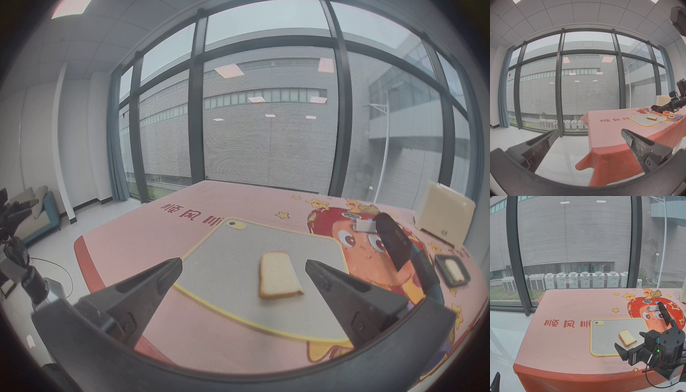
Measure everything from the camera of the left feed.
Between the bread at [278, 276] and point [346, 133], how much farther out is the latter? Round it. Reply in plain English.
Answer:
Behind the bread at [278, 276], at a greater camera distance, sits point [346, 133], by 68 cm.
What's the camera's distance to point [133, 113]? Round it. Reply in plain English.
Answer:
The distance between the lens and point [133, 113] is 159 cm.
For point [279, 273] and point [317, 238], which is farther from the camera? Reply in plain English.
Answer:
Out of point [279, 273] and point [317, 238], the one further from the camera is point [317, 238].
